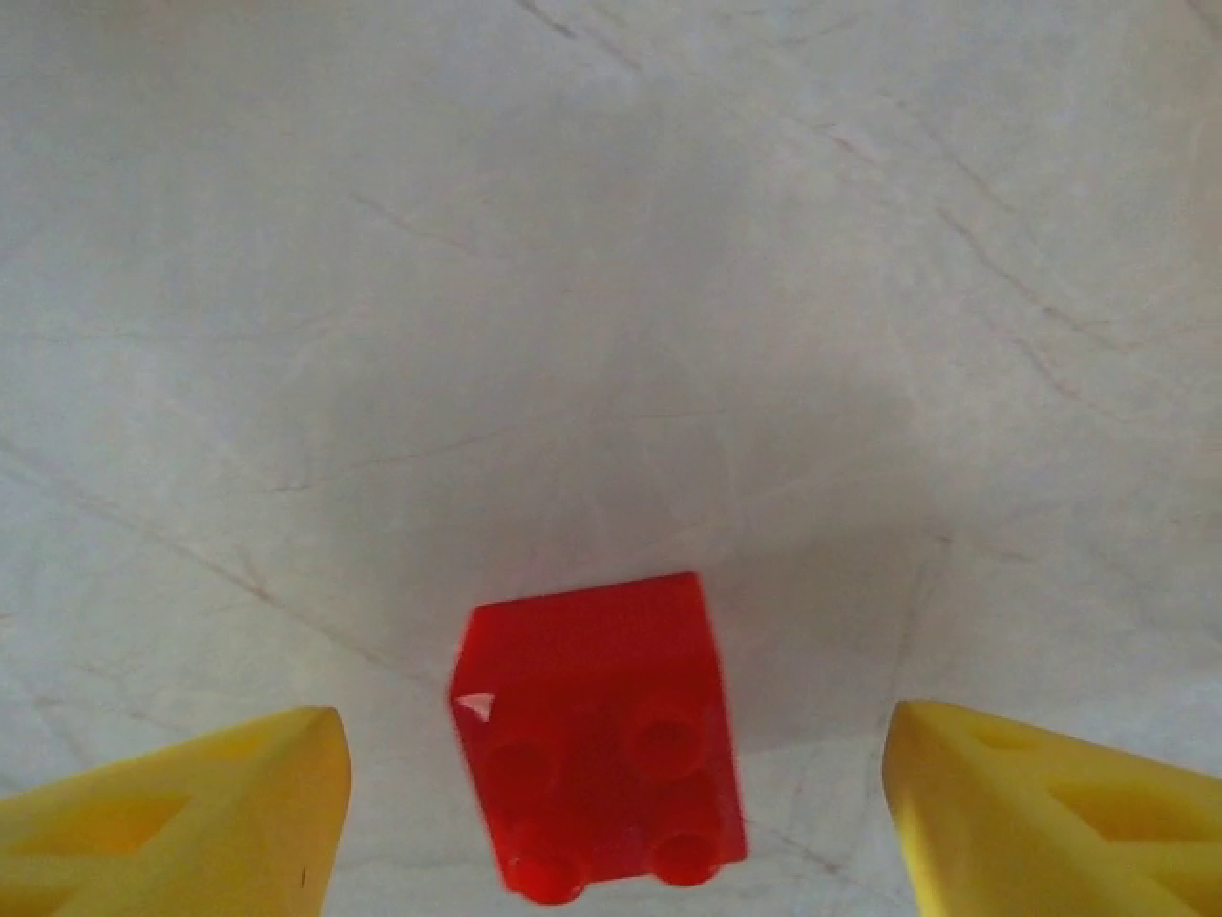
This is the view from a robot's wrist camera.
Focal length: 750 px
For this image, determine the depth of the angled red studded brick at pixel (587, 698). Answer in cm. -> Around 8.4 centimetres
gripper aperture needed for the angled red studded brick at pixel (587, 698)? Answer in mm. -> Around 30 millimetres
